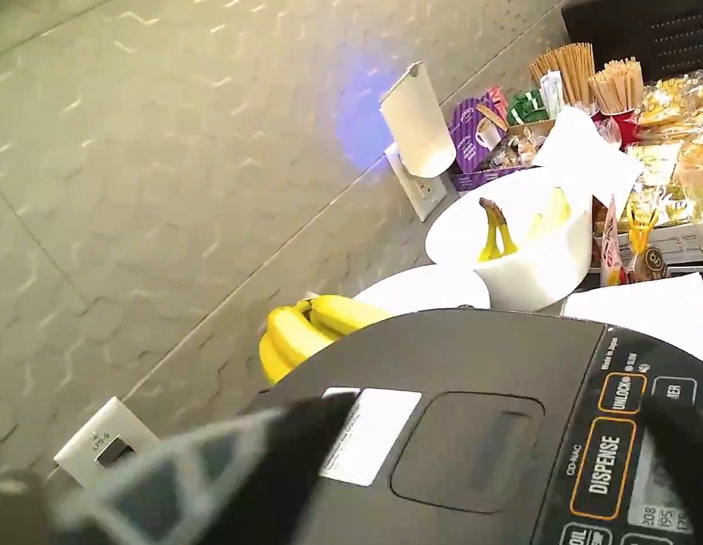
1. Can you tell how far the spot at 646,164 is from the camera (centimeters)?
81.0 centimeters
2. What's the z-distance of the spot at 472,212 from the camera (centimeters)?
75.4 centimeters
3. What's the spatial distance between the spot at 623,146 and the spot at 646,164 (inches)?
3.6 inches
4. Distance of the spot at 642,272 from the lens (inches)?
25.9 inches
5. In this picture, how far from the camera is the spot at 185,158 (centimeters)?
58.9 centimeters
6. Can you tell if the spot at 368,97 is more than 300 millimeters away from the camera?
yes
